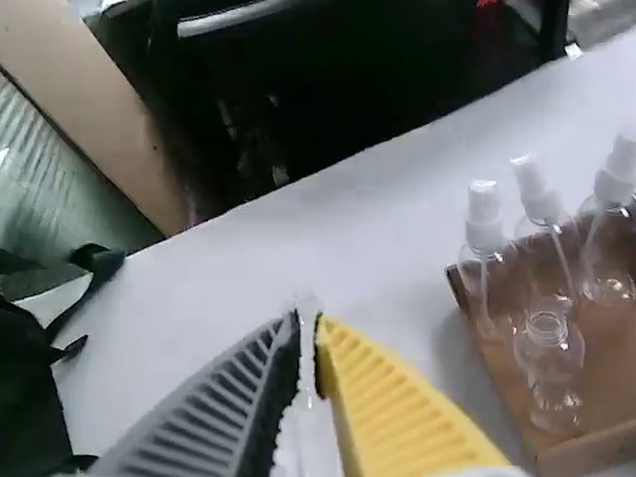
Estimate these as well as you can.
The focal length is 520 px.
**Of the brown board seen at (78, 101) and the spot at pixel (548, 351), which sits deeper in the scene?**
The brown board seen at (78, 101).

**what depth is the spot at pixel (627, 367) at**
35.1 cm.

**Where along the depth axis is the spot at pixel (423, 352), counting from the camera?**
41.7 cm.

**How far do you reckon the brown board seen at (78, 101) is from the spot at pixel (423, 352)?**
101.5 cm.

